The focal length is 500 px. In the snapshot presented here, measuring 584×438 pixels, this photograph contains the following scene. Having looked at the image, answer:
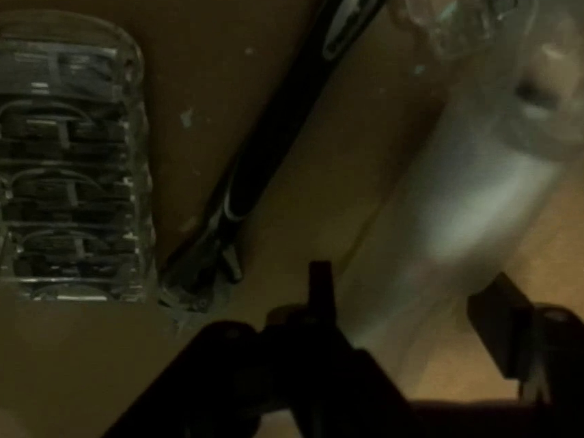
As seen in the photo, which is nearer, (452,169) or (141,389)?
(452,169)

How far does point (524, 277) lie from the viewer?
0.184 meters

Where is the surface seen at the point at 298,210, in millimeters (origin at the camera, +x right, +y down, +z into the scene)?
(2, -3, 174)

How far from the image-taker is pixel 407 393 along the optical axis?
202mm

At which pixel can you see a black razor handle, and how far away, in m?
(283, 116), 0.155 m

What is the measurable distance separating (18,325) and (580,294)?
8.32 inches

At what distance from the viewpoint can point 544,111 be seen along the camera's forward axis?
136 mm

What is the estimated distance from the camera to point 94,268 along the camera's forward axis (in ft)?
0.548

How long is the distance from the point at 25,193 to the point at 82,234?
2.0 centimetres

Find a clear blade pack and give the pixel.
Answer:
(65, 178)

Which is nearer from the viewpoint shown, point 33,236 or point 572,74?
point 572,74

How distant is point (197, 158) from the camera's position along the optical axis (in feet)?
0.547

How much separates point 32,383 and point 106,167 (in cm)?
10.3

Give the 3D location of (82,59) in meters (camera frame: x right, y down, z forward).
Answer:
(-0.058, -0.045, 0.143)

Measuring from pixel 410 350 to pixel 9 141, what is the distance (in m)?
0.149

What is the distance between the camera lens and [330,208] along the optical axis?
0.174 meters

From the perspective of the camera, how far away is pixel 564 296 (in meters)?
0.187

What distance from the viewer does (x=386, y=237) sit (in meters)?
0.167
